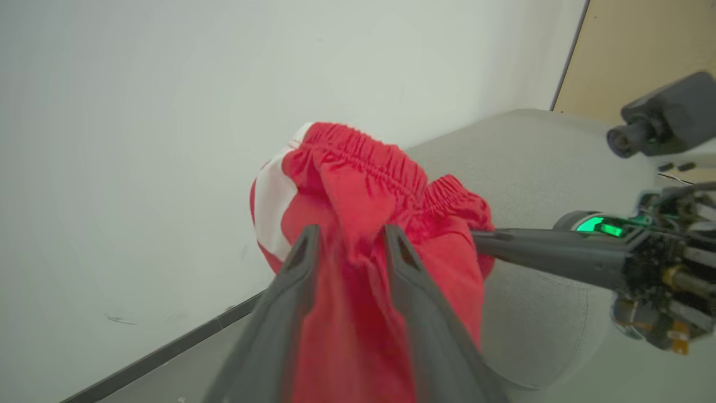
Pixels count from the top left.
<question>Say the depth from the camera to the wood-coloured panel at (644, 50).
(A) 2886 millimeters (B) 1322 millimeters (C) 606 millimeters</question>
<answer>B</answer>
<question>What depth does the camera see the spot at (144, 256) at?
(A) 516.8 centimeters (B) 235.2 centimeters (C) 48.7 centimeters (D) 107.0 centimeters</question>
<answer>C</answer>
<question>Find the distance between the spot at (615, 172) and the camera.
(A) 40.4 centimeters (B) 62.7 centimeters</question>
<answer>B</answer>
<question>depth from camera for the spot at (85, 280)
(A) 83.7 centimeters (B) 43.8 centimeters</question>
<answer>B</answer>
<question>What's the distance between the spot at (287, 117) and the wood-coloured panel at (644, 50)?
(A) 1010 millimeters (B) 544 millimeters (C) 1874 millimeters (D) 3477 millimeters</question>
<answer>C</answer>
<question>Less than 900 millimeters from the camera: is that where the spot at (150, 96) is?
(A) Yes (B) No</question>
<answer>A</answer>
